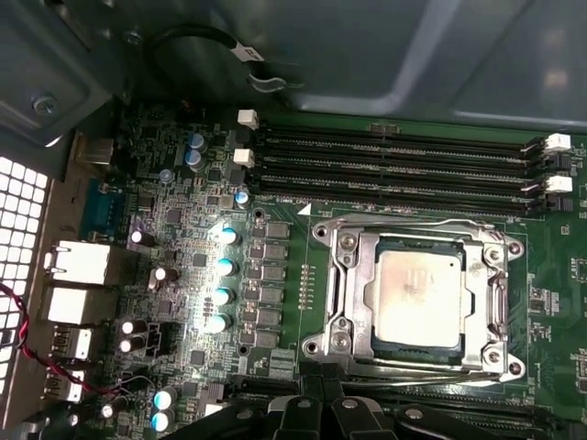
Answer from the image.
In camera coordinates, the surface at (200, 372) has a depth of 171 millimetres.
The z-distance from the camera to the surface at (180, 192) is 186 millimetres.
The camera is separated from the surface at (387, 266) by 169 millimetres.
